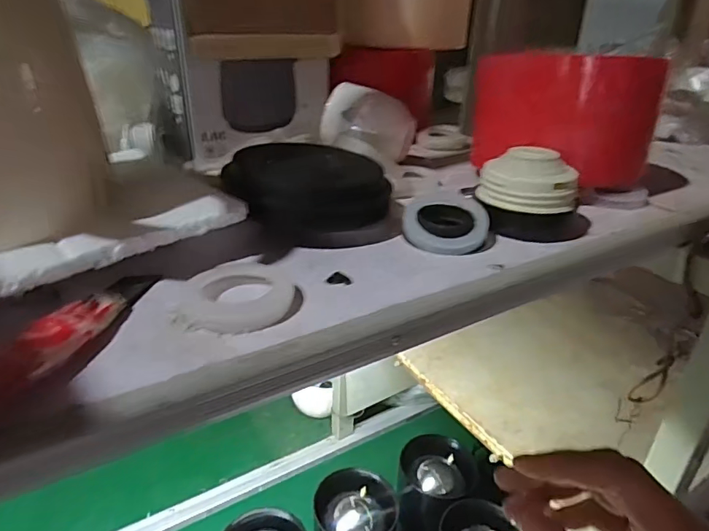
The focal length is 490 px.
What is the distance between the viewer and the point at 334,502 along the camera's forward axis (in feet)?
2.494

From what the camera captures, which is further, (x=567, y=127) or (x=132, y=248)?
(x=567, y=127)

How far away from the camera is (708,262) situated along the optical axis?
368 millimetres

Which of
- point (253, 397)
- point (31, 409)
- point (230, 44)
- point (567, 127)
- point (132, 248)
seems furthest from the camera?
point (230, 44)

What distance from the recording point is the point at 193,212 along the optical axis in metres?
0.291

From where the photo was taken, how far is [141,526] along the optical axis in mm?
874

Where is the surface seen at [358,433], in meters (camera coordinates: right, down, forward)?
(0.009, 0.381, 1.100)

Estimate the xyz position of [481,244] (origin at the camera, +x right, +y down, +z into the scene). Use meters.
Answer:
(0.086, -0.014, 0.328)

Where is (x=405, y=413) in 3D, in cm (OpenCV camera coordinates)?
(12.2, 35.7, 117.0)

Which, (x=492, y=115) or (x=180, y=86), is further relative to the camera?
(x=180, y=86)

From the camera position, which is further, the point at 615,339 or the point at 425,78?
the point at 615,339

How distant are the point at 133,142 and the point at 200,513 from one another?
733 mm

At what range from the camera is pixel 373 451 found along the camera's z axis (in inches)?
44.70

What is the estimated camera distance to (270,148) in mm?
373

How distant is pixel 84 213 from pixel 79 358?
11.7 centimetres

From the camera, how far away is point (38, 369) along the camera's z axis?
0.624ft

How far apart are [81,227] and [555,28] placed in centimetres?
156.3

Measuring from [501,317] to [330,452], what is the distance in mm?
461

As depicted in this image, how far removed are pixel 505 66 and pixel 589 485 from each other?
1.006 ft

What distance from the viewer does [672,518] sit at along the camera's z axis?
8.16 inches

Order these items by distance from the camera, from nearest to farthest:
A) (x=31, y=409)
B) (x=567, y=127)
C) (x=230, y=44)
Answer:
1. (x=31, y=409)
2. (x=567, y=127)
3. (x=230, y=44)

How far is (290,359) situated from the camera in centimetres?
22.2

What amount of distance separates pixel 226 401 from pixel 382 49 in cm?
46.2
